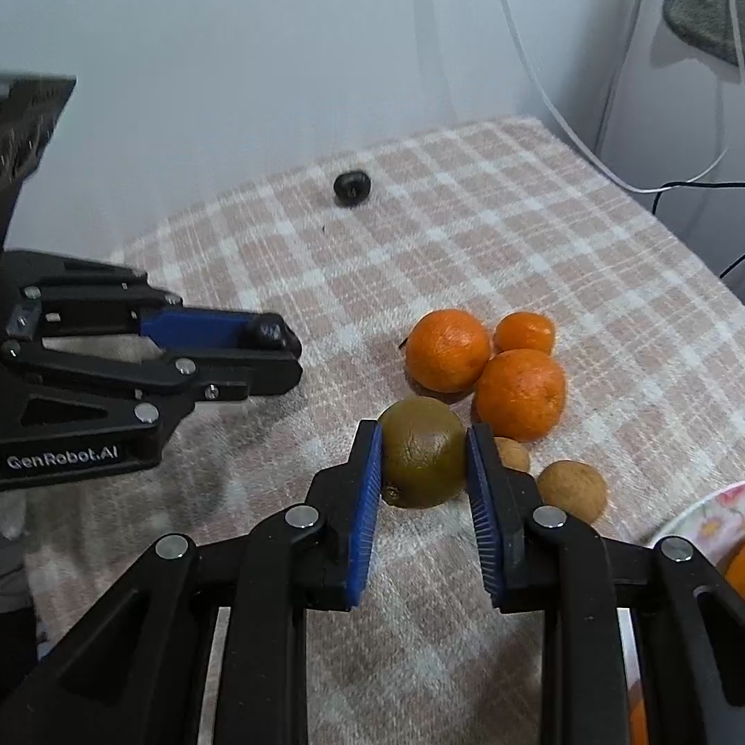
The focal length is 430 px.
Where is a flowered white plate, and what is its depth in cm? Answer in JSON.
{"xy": [719, 523], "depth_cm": 12.7}
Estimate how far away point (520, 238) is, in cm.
25.6
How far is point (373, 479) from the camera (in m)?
0.100
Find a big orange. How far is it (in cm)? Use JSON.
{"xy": [522, 385], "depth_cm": 16.4}
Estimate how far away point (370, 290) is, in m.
0.228
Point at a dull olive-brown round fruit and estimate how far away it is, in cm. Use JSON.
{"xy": [422, 432], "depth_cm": 12.4}
